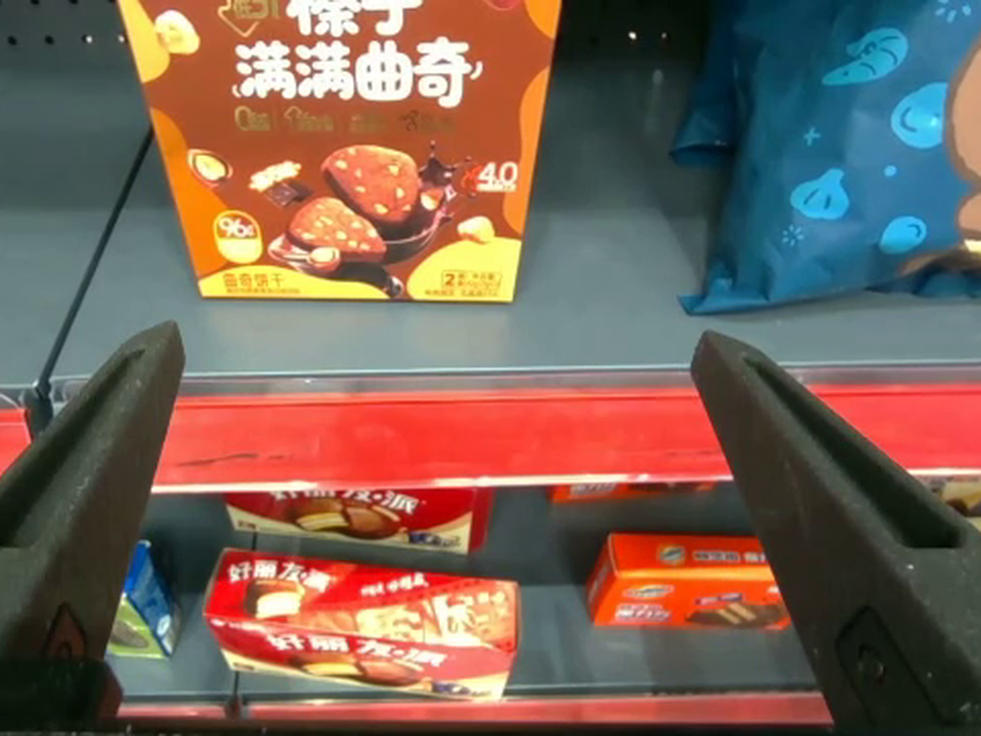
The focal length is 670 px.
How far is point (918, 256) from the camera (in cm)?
24.4
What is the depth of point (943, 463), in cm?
26.9
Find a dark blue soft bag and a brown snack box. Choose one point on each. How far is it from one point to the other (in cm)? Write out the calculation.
Dark blue soft bag: pixel (892, 191), depth ~ 23.4 cm
Brown snack box: pixel (346, 111), depth ~ 22.2 cm
Offset across the image ~ 19.4 cm
Depth offset = 23.4 - 22.2 = 1.2 cm
Distance = sqrt(offset across the image**2 + depth offset**2) = sqrt(19.4**2 + 1.2**2) = 19.4 cm
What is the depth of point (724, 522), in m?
0.63
